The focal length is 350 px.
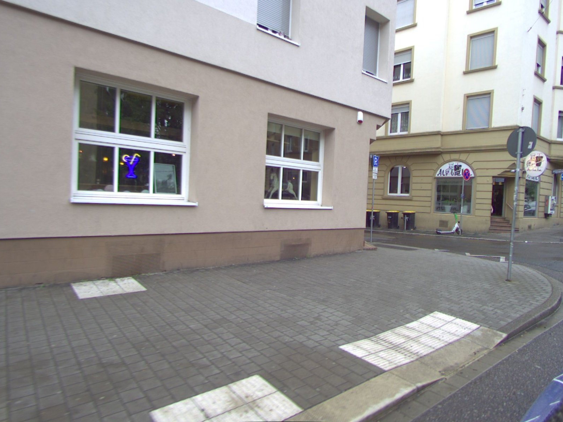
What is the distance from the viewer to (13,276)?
5.10 meters

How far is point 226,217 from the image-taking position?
23.7 feet

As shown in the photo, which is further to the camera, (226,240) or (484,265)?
(484,265)

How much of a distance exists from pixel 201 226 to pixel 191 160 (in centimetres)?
128

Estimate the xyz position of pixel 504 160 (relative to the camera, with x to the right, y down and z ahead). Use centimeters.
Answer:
(1141, -250, 1775)

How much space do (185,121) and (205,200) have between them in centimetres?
156

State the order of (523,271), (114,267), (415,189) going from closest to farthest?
(114,267) → (523,271) → (415,189)

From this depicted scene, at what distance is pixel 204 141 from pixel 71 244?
285cm

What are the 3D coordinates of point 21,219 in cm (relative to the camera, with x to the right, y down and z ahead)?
(-377, 11, 510)

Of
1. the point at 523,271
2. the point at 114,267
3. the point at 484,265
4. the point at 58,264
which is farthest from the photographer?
the point at 484,265

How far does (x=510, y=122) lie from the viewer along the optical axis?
17.6m

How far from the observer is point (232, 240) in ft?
23.9

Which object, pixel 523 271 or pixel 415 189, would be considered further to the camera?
pixel 415 189

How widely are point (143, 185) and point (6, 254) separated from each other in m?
2.43

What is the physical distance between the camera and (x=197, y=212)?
678 centimetres

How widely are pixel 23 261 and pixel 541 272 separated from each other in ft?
32.3

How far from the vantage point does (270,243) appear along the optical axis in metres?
7.93

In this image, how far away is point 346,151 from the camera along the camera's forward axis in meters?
9.30

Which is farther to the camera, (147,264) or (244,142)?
(244,142)

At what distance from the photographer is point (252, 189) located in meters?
7.55

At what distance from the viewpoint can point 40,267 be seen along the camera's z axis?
528 cm

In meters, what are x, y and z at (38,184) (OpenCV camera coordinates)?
(-3.60, -0.38, 5.20)

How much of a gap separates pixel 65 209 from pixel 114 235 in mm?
826
